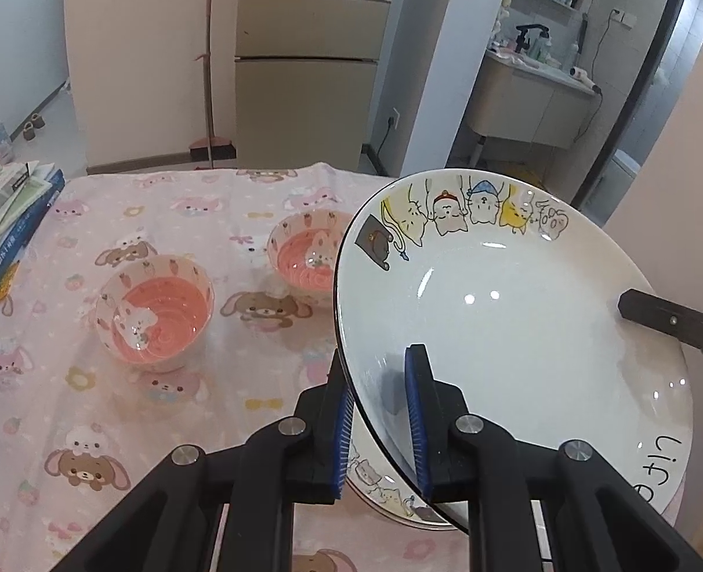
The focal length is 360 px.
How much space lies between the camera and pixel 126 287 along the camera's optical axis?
12.18 inches

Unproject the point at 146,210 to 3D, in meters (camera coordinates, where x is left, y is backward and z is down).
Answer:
(0.298, -0.445, -0.103)

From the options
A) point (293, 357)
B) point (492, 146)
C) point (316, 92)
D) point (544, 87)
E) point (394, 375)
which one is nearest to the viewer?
point (394, 375)

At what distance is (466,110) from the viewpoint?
60.70 inches

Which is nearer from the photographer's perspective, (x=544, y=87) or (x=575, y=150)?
(x=544, y=87)

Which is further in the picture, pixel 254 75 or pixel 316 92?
pixel 316 92

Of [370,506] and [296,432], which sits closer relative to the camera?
[296,432]

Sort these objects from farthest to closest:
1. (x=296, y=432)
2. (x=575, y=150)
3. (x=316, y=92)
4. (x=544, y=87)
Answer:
(x=575, y=150), (x=544, y=87), (x=316, y=92), (x=296, y=432)

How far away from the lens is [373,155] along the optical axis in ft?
6.332

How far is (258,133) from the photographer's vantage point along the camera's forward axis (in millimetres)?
1237

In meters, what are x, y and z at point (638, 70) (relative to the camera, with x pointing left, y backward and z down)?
(-1.566, -1.201, -1.171)

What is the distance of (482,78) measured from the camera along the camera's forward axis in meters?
1.371

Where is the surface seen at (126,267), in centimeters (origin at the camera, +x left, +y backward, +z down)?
(22.7, -30.6, -1.4)

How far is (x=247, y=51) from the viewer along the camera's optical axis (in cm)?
97.6

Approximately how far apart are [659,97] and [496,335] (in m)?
3.593

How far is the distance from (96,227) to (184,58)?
132.6cm

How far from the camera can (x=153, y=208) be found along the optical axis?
0.448 m

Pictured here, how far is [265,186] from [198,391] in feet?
1.073

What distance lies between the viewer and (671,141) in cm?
42.1

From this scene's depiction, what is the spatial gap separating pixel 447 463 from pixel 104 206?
56.4 centimetres

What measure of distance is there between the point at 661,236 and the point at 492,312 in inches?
24.54

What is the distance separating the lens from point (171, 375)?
1.009ft

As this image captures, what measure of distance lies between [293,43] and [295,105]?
24.3cm
